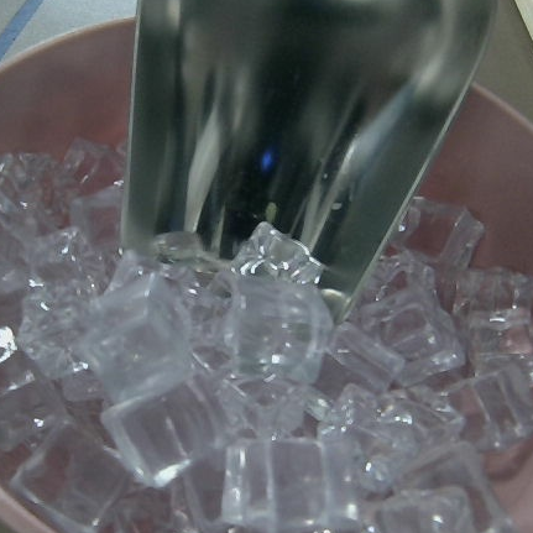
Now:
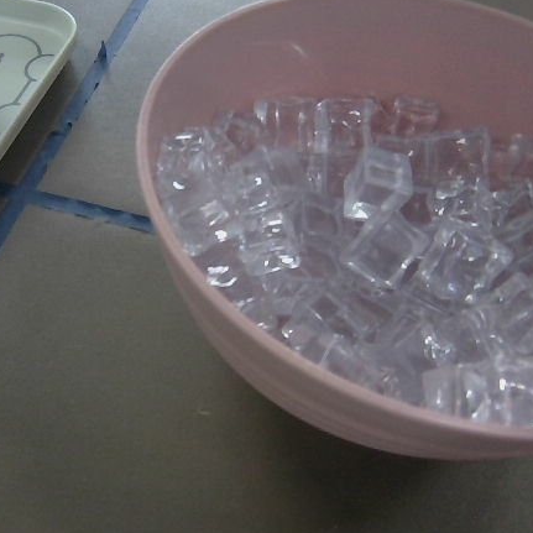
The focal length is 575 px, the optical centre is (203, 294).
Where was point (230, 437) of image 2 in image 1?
out of view
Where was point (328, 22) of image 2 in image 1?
hidden
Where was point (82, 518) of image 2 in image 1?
out of view
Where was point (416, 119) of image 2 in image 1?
moved
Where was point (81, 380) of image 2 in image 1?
out of view
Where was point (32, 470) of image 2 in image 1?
out of view
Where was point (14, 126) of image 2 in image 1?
out of view
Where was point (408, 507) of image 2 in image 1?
out of view
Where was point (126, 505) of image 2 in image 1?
out of view
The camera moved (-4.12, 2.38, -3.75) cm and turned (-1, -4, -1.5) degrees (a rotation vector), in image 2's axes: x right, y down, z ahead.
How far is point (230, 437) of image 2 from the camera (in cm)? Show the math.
Same point in image 1: out of view, so can't triangulate
Depth ≈ 22.8 cm
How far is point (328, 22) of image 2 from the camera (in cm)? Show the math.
Same point in image 1: hidden, so can't triangulate
Depth ≈ 24.1 cm
